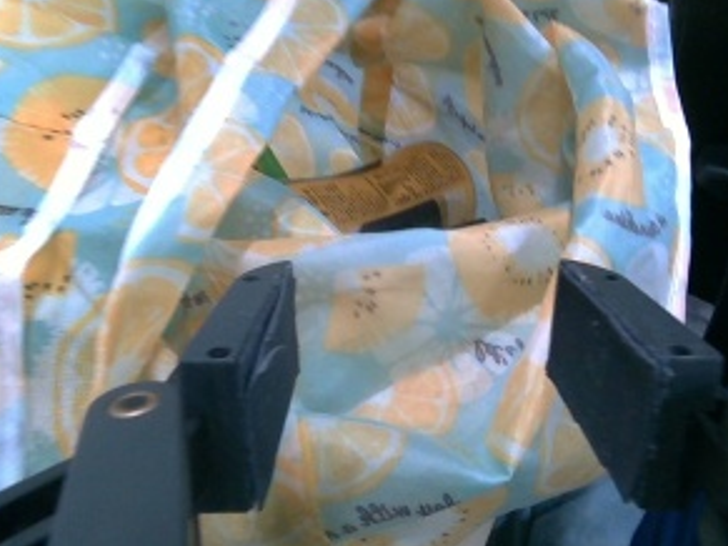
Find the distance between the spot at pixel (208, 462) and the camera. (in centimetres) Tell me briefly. The spot at pixel (208, 462) has a depth from the camera of 7.2 centimetres.
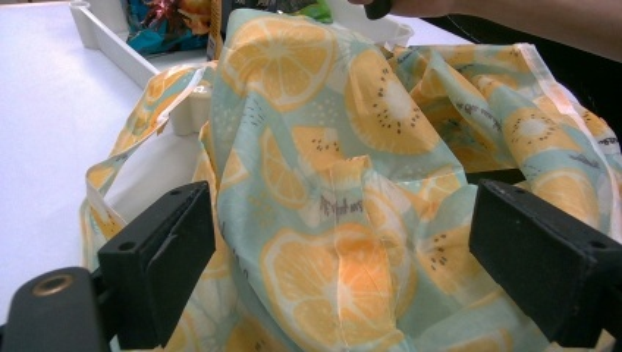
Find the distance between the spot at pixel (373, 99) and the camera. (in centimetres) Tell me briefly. The spot at pixel (373, 99) has a depth from the camera of 13.8 centimetres.
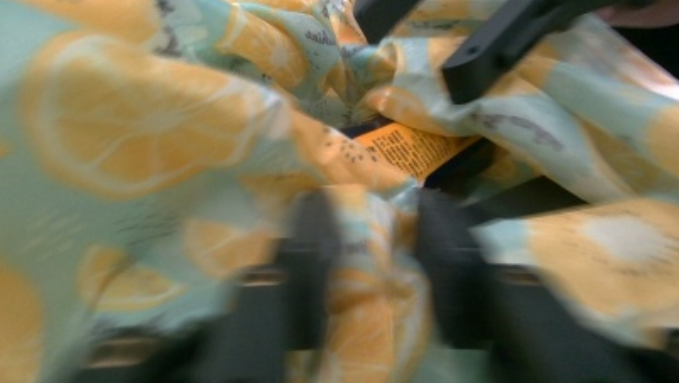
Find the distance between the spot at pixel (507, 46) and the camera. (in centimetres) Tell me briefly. The spot at pixel (507, 46) has a depth from the camera of 12.7 centimetres.
